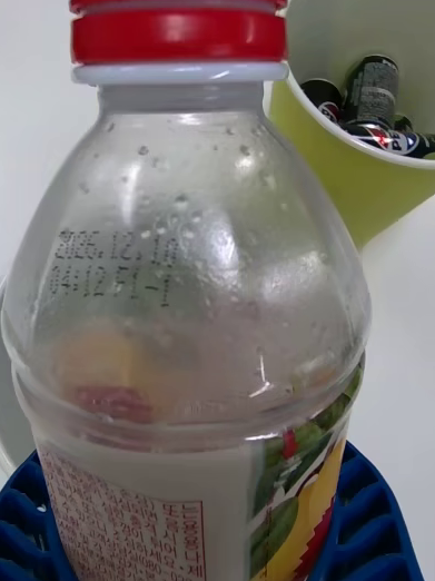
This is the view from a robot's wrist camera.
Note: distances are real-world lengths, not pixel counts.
From point (304, 15) to point (27, 187) it is 347 mm.
The depth of point (50, 77) is 560 mm.
Comparing how far point (384, 153) and point (427, 439) are from the camera, the farther is point (427, 439).
The depth of point (425, 70) is 422 mm.
The z-distance from the camera to point (426, 569) is 429 mm.
Straight-line distance, point (425, 70) to point (384, 153): 187 mm.
Comparing point (27, 187) and point (304, 15), the smaller distance from the camera belongs to point (304, 15).
